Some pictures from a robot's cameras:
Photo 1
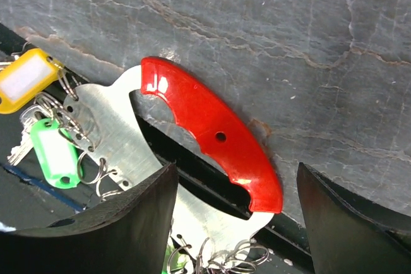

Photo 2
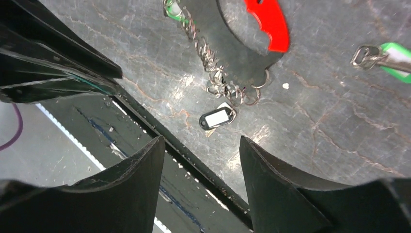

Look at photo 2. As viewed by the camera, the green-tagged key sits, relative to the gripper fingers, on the right.
